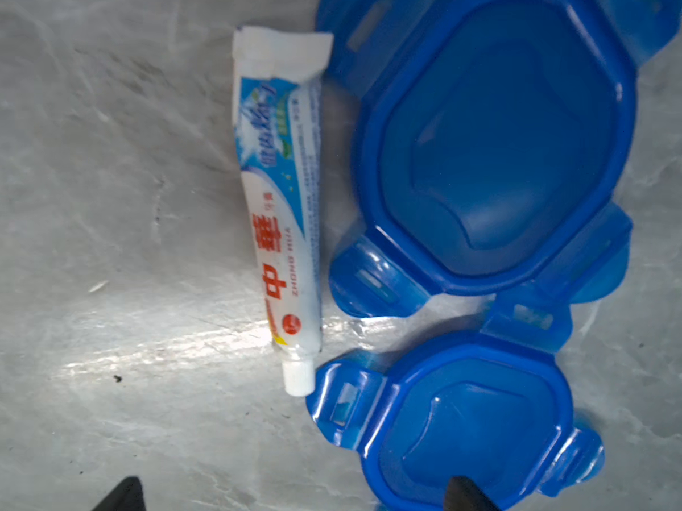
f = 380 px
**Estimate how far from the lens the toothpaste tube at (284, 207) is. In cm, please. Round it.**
Maybe 11 cm.

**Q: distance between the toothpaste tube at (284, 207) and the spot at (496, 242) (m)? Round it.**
I'd say 0.07 m.

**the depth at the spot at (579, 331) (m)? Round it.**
That's 0.16 m.

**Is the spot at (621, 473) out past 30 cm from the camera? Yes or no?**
No.

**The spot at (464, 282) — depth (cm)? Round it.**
Roughly 13 cm.

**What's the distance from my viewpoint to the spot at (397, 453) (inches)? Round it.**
I'd say 6 in.

